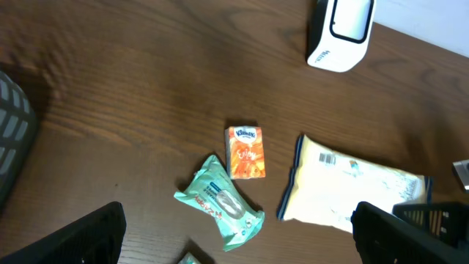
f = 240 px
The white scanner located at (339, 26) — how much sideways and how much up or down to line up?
Right by 6.6 inches and up by 2.3 inches
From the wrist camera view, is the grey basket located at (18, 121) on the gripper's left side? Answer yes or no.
Yes
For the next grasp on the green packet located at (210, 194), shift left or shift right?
Left
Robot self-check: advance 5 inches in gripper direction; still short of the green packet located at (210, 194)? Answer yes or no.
Yes
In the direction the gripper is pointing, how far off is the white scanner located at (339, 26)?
Around 13.7 inches
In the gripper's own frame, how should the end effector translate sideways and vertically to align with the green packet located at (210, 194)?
Left by 1.3 inches and down by 5.3 inches
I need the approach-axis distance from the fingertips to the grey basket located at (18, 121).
Around 5.9 inches
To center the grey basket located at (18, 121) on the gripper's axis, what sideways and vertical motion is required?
Left by 8.7 inches and down by 0.9 inches
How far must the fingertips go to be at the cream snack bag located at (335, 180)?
Around 13.0 inches
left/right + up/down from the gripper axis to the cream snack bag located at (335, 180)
Right by 6.3 inches and down by 6.5 inches
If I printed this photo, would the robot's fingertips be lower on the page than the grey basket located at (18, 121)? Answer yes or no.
Yes
